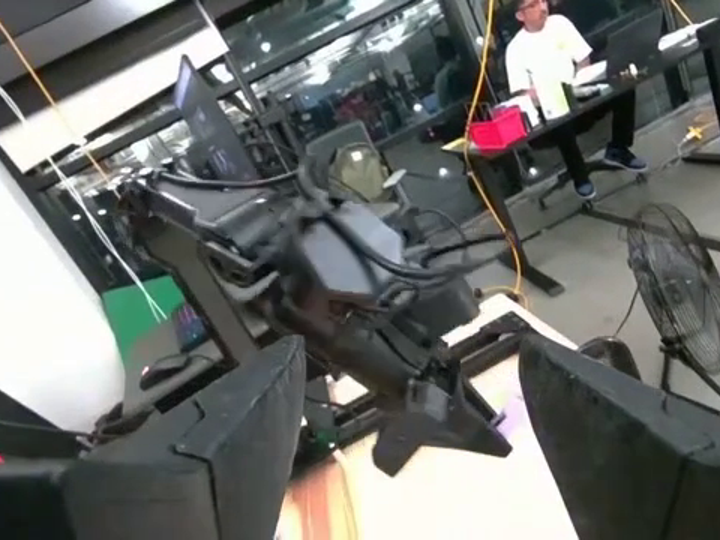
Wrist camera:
* **the point at (x=248, y=147)/the point at (x=675, y=60) farther from lens:** The point at (x=675, y=60).
* **3D distance between the point at (x=30, y=353) and the point at (x=248, y=147):** 10.1 ft.
* **depth reading for the point at (x=90, y=23):** 10.6 ft.
* **depth reading for the point at (x=30, y=353):** 10.9 ft.
* **the point at (x=552, y=74) depth value:** 7.5 ft.
* **deeper object, the point at (x=605, y=107) vs the point at (x=273, y=117):** The point at (x=605, y=107).
